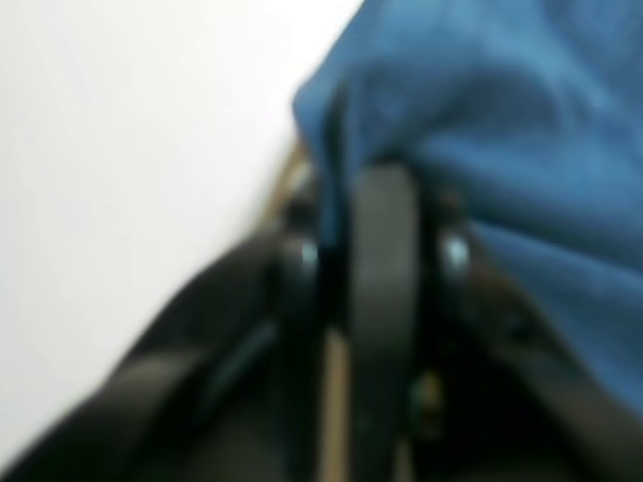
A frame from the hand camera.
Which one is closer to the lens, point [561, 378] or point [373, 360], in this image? Point [561, 378].
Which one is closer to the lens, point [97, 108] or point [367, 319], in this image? Point [367, 319].
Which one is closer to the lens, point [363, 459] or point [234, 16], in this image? Point [363, 459].
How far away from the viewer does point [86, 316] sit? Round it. About 21 centimeters.
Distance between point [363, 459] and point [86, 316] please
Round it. About 12 centimeters.
